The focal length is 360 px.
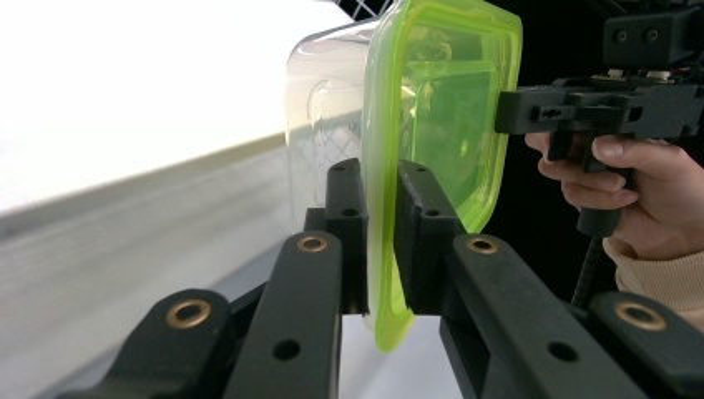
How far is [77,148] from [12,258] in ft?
0.40

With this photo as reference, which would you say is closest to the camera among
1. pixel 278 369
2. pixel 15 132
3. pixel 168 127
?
pixel 278 369

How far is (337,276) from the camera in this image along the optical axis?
0.07 m

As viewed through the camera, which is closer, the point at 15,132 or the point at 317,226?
the point at 317,226

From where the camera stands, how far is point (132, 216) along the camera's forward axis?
13.26 inches

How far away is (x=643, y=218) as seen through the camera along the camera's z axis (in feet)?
0.92

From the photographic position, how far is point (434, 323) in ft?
1.53

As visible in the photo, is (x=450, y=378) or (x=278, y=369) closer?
(x=278, y=369)

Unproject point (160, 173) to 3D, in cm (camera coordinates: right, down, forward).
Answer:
(-20.3, -2.8, 38.0)

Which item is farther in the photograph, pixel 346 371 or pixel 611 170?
pixel 346 371

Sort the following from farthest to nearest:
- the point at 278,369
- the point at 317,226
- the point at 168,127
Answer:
the point at 168,127 → the point at 317,226 → the point at 278,369

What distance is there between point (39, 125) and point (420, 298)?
0.42 metres

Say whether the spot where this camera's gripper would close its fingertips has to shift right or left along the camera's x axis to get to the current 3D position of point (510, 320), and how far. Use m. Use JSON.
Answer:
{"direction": "right", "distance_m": 0.020}

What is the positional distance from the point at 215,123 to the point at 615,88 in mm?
419

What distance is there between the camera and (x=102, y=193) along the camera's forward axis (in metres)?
0.34

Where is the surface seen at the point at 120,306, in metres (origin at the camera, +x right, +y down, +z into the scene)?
(-0.187, 0.086, 0.288)

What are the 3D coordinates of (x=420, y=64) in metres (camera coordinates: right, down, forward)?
(0.034, -0.067, 0.177)

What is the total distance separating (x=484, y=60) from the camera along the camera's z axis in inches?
7.62

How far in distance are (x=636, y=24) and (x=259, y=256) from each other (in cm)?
36.7

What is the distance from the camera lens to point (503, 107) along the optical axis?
0.682ft

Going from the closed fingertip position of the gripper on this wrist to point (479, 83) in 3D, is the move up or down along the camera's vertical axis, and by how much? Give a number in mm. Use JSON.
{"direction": "up", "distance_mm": 59}

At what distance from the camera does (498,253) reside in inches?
2.90

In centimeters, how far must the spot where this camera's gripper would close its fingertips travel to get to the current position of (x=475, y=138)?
12.7

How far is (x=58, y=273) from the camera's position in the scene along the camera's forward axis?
0.916ft

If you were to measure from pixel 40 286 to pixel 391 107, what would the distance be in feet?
1.02

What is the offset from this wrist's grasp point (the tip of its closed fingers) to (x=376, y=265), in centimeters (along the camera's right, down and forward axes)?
(0.3, 2.5, 0.5)

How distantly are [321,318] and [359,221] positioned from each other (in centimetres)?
3.0
